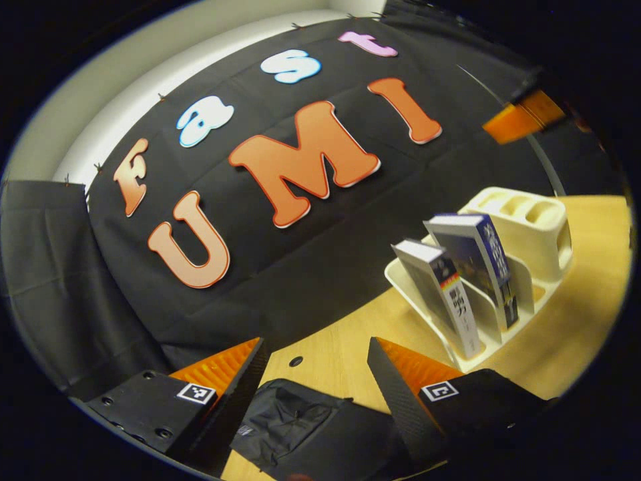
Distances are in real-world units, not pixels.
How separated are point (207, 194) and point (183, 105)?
301 millimetres

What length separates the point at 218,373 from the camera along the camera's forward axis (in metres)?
0.077

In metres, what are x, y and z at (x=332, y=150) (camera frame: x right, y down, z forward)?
(0.024, -0.196, 0.379)

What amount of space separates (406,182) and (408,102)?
8.90 inches

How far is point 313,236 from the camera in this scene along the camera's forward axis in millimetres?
413

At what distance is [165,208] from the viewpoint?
0.386 m

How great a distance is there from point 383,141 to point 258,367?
1.477 feet

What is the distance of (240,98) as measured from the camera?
0.359 m

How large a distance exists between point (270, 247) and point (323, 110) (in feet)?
1.114

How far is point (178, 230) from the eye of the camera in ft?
1.320

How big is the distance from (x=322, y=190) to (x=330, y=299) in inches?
9.98

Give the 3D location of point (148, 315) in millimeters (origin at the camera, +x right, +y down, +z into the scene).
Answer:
(-492, 242, 431)

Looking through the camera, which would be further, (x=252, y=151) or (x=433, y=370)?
(x=252, y=151)

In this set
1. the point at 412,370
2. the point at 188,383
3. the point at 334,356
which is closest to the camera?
the point at 188,383

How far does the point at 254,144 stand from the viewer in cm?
37.0

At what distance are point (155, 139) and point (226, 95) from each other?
8.44 inches

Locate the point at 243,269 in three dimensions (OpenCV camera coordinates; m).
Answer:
(-0.160, 0.068, 0.420)

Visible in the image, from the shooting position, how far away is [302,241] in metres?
0.414

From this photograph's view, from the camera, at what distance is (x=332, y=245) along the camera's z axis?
0.418m

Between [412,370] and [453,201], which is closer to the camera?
[412,370]

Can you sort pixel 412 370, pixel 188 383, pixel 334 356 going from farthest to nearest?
pixel 334 356 → pixel 412 370 → pixel 188 383

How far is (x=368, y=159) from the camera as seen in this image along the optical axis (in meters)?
0.384
